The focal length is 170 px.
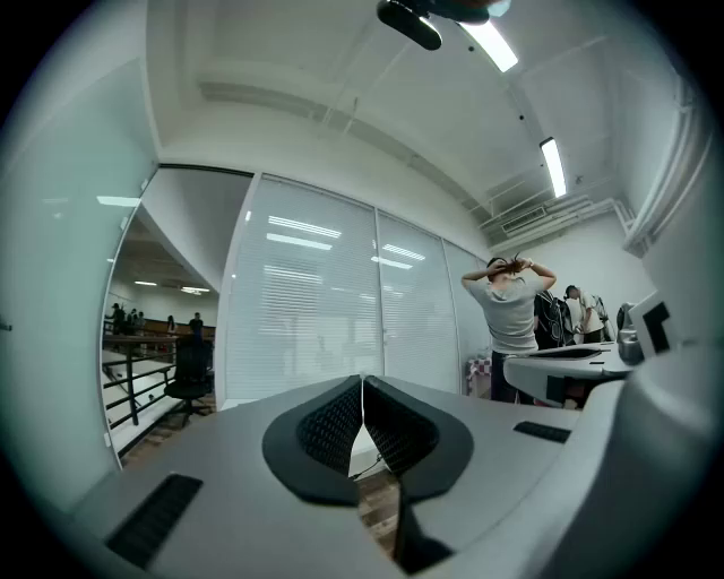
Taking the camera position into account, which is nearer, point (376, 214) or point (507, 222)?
point (376, 214)

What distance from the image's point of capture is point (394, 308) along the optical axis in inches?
57.53

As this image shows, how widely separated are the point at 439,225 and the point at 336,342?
2174 mm

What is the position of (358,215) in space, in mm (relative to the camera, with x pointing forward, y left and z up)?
(1531, 22, 717)

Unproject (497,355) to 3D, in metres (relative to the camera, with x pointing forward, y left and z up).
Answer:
(0.968, -0.965, -0.458)

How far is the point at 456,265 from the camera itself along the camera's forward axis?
7.333ft

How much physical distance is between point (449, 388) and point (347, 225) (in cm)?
198.5

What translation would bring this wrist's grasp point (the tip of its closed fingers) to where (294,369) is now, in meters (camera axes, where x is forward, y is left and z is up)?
(0.846, 0.412, -0.430)

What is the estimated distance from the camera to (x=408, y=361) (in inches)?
55.16

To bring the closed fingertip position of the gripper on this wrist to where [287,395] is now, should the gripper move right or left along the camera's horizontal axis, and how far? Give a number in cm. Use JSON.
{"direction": "left", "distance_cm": 4.6}

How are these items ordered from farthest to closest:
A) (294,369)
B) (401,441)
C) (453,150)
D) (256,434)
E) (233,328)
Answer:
(453,150)
(294,369)
(233,328)
(401,441)
(256,434)

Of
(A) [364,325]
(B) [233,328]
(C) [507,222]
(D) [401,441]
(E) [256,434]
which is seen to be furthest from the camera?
(C) [507,222]

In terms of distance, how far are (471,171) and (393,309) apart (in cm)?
265.6

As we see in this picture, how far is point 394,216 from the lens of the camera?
1775 mm

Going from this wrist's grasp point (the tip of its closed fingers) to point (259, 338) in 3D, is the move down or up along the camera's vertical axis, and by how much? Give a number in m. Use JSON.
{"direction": "down", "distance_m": 0.230}

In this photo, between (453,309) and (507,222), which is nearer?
(453,309)

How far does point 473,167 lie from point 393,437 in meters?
3.35

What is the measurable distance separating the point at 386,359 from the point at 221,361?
3.704ft

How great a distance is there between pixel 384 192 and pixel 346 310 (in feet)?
4.80

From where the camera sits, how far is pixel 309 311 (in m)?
1.10

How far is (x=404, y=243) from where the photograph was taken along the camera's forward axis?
1757mm

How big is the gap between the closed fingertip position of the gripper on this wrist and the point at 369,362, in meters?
1.21

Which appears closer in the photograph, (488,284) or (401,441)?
(401,441)

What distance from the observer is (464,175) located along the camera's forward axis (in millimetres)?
2219

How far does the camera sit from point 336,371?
3.550ft

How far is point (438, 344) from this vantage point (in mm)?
1649

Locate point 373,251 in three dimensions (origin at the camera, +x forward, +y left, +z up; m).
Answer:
(1.511, -0.122, 0.356)
